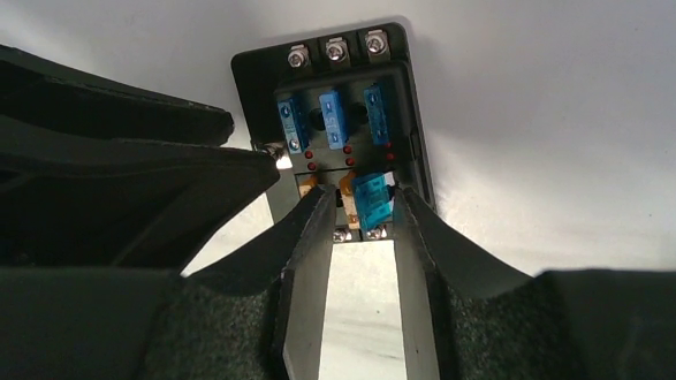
1. What's the camera depth reading for the blue fuse at (334,118)? (Unit: cm) Leave out the unit.
15.2
2. How far must I translate sideways so my jaws align with the blue fuse at (334,118)? (Unit: cm) Leave out the unit. Positive means right.
-0.7
